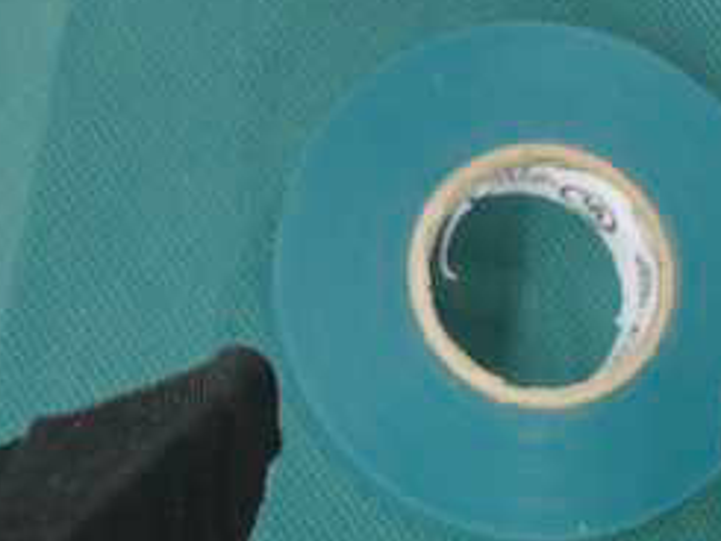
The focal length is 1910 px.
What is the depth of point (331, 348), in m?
0.25
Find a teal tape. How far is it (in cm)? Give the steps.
Pixel: (495, 468)
Edges: (405, 501), (656, 56)
Apparent size = √((656 − 405)² + (501 − 56)²) = 511 px
Real size ≈ 7.2 cm
Depth = focal length × real size ÷ apparent size = 1910 × 7.2 ÷ 511 = 26.9 cm
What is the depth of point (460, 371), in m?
0.25
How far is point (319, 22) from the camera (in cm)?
27.7
